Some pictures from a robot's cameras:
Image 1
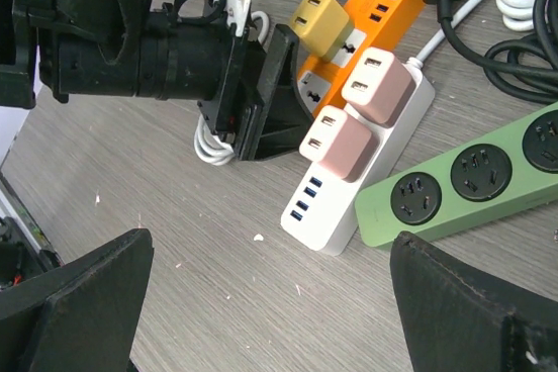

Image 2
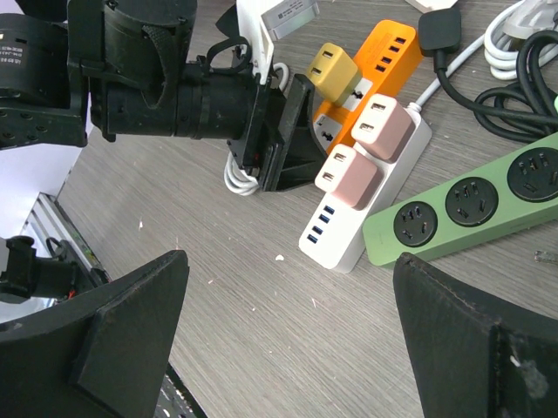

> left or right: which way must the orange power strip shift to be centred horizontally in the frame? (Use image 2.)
left
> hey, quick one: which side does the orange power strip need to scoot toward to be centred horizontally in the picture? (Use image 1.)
left
